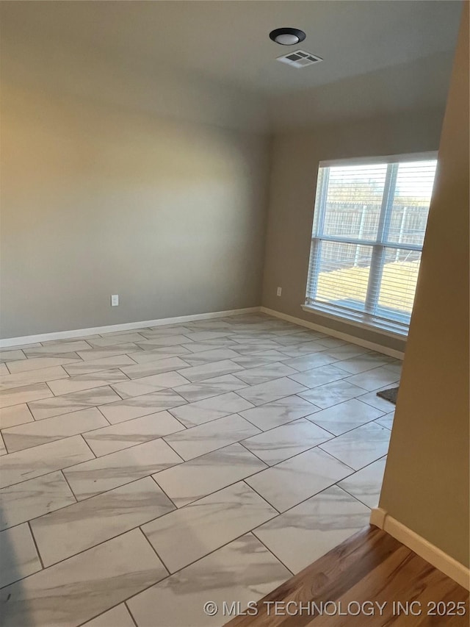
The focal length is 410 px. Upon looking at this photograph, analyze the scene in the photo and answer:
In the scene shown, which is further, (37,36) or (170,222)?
(170,222)

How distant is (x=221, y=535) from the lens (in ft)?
5.80

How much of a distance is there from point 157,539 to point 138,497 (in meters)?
0.27

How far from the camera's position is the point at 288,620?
1.40 m

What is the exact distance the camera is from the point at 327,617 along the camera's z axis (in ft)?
4.61

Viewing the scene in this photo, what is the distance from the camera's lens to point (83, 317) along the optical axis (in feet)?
13.9

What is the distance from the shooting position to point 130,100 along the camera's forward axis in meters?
3.94

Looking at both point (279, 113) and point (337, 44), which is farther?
point (279, 113)

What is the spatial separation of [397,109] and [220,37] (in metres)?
1.77

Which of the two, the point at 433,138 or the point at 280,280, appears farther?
the point at 280,280

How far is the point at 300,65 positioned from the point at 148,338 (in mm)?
2879

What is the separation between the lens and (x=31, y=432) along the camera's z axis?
244 cm

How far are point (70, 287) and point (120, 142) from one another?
1517 millimetres

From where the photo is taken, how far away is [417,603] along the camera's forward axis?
1453 millimetres

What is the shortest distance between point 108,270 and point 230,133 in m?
2.14

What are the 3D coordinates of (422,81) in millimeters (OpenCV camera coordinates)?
(1509, -1867, 3320)

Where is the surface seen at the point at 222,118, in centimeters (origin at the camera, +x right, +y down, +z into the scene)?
(-13, -215, 457)

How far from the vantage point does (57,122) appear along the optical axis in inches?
145

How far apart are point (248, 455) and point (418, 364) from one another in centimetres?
117

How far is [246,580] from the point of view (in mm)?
1562

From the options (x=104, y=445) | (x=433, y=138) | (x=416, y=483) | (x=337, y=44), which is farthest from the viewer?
(x=433, y=138)

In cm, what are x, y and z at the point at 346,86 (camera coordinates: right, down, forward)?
(102, -207, 376)

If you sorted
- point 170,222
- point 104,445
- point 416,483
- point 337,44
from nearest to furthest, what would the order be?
point 416,483
point 104,445
point 337,44
point 170,222
